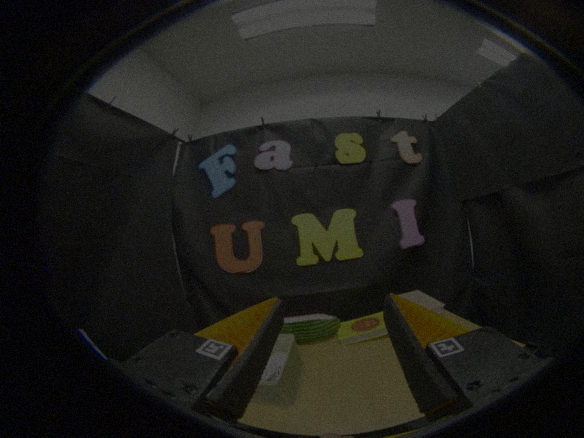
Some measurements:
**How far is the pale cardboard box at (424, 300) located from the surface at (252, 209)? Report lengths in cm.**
About 109.4 centimeters

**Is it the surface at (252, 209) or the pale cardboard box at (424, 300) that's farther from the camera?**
The surface at (252, 209)

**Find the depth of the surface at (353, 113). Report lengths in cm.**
About 140.5 centimeters

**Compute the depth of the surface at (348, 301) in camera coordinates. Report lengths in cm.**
About 98.2 centimeters

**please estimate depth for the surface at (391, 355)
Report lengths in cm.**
About 47.6 centimeters

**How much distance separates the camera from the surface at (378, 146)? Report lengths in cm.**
About 123.2 centimeters

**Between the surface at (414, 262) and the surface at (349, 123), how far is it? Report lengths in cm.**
About 123.4 centimeters

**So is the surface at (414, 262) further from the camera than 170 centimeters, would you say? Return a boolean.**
False

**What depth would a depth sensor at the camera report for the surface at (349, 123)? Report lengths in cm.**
About 132.4 centimeters

